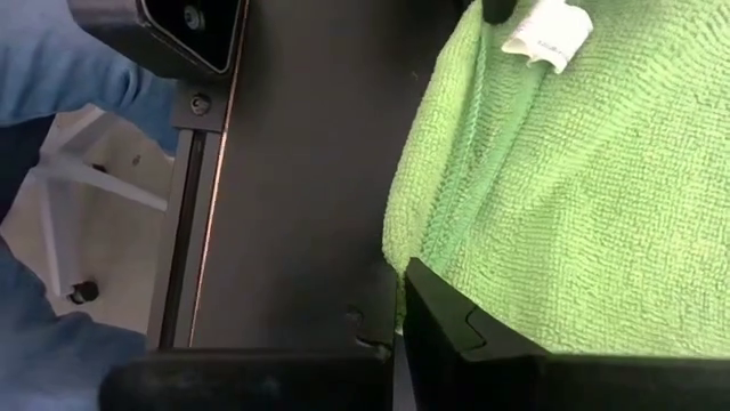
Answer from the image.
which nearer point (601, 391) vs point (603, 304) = point (601, 391)
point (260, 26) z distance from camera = 6 in
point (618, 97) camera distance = 5 in
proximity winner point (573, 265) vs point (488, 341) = point (488, 341)
